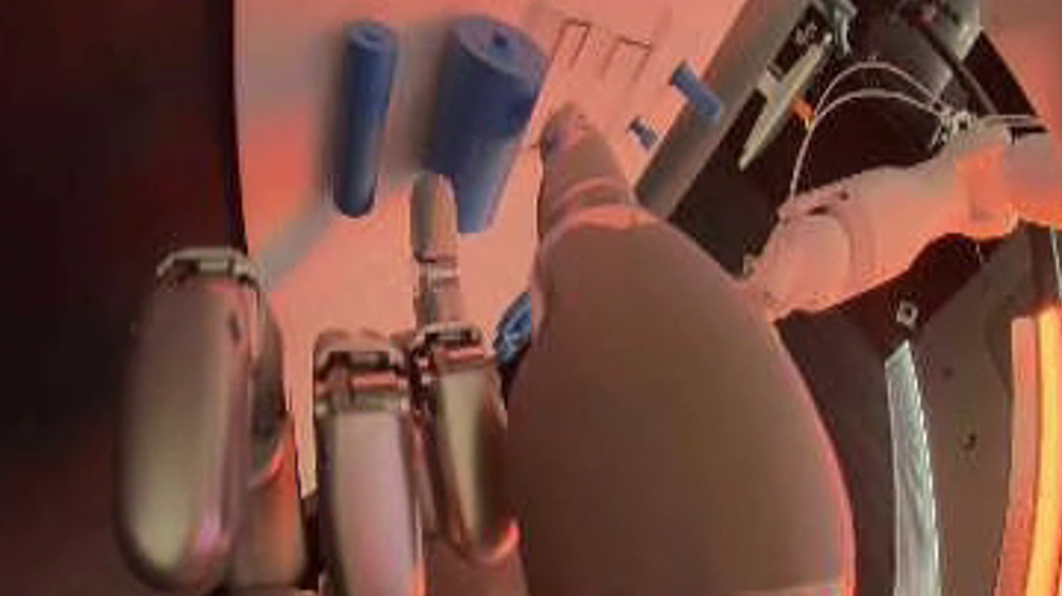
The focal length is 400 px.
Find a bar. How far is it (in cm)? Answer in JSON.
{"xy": [364, 113], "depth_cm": 10.0}
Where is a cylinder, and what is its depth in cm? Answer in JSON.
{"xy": [479, 107], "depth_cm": 12.0}
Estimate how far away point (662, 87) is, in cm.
27.6
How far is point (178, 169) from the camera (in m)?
0.082
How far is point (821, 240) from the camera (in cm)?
38.1
